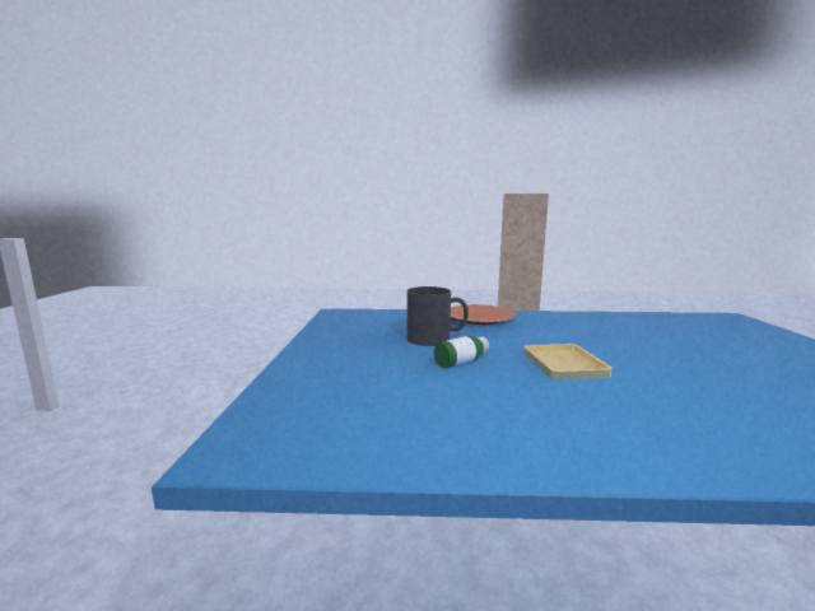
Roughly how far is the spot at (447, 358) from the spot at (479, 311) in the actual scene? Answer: 16 inches
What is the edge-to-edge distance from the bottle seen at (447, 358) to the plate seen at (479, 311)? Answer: 7 inches
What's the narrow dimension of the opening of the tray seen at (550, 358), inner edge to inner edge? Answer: 4 inches
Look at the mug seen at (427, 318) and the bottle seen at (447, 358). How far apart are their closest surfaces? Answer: 3 inches
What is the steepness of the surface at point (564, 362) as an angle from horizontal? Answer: 0 deg
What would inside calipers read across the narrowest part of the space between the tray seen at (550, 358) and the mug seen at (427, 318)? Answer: 5 inches
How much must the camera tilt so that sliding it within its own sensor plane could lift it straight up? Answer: 14 deg
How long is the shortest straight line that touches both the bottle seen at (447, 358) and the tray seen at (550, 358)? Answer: 3 inches
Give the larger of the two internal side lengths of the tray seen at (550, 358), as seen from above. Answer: 5 inches
